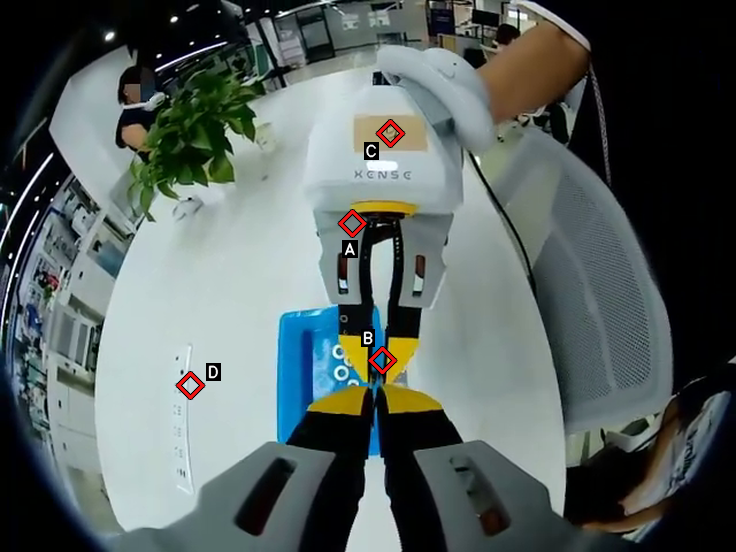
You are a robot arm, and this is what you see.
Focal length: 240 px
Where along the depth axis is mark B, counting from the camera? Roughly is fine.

10 inches

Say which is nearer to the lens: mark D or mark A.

mark A

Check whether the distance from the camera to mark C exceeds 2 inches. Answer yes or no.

yes

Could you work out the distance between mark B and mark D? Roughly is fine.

13 inches

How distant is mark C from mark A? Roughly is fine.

3 inches

